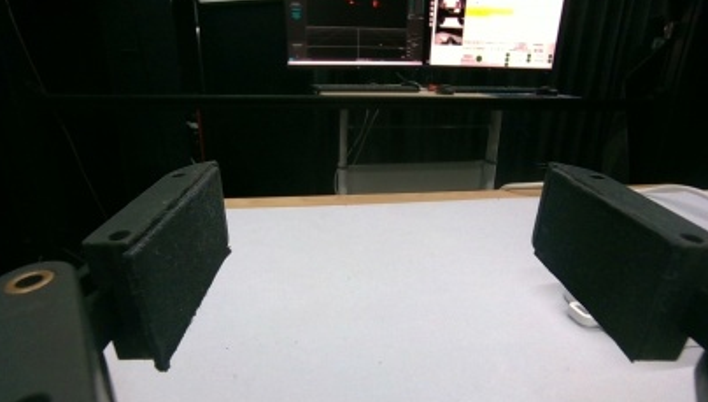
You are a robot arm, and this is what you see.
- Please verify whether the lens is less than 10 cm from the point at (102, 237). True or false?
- true
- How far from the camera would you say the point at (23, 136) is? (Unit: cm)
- That's 103.8 cm.
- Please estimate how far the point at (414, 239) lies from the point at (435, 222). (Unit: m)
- Around 0.059 m.
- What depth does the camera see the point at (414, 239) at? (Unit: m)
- I'd say 0.372 m.
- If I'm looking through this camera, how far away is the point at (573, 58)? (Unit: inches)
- It's roughly 87.6 in from the lens.
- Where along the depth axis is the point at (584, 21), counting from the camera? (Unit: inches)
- Maybe 85.4 in.
